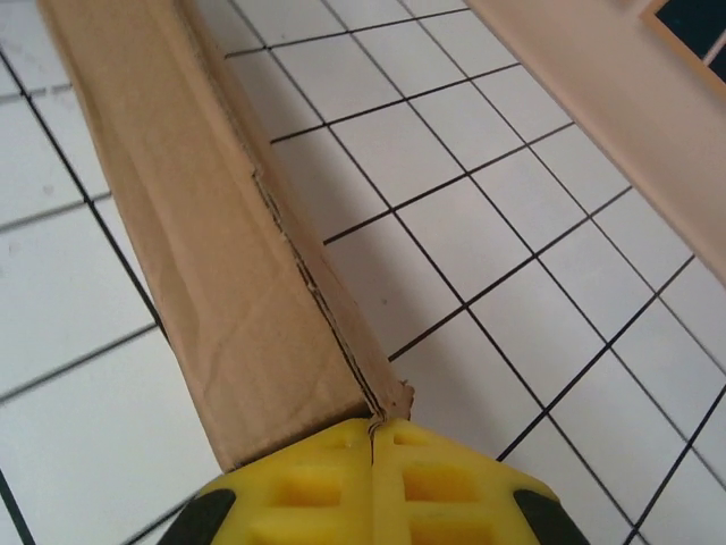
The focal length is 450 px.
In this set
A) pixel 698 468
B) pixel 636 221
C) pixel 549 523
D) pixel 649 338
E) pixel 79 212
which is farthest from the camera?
pixel 636 221

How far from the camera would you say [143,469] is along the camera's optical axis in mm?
241

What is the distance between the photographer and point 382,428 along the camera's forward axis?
83 mm

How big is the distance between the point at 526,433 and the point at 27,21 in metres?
0.490

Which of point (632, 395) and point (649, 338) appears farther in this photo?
point (649, 338)

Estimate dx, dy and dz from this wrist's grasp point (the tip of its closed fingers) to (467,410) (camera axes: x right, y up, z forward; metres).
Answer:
(0.073, -0.060, 0.226)

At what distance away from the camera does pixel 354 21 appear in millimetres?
477

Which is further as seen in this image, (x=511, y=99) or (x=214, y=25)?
(x=511, y=99)

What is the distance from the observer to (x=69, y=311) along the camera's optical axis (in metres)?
0.263

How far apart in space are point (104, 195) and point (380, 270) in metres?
0.201

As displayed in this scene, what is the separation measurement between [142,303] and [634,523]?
374mm

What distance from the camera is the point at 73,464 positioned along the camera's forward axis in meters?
0.232

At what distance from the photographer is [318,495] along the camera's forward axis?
7.2cm

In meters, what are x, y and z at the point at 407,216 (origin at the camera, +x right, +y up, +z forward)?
(0.038, 0.052, 0.381)

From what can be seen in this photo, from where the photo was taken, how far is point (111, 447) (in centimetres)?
24.0

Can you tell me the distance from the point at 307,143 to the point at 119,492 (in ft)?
0.928

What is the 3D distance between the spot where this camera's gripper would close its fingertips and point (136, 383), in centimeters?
21.4

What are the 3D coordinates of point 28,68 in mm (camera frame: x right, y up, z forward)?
(-245, 153, 326)

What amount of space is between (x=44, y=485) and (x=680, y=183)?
62.5cm

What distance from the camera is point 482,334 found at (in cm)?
35.1

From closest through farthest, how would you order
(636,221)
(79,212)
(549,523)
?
(549,523)
(79,212)
(636,221)

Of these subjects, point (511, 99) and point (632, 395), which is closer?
point (632, 395)

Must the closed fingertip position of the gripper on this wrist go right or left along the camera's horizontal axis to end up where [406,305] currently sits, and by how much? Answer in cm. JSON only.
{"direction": "right", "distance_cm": 3.1}

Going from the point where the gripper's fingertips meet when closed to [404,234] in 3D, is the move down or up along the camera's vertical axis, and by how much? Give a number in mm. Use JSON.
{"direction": "up", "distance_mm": 70}

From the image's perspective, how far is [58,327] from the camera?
0.258 metres

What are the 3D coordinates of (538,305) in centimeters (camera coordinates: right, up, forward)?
(15.0, -2.5, 38.3)

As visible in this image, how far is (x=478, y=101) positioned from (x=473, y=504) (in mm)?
490
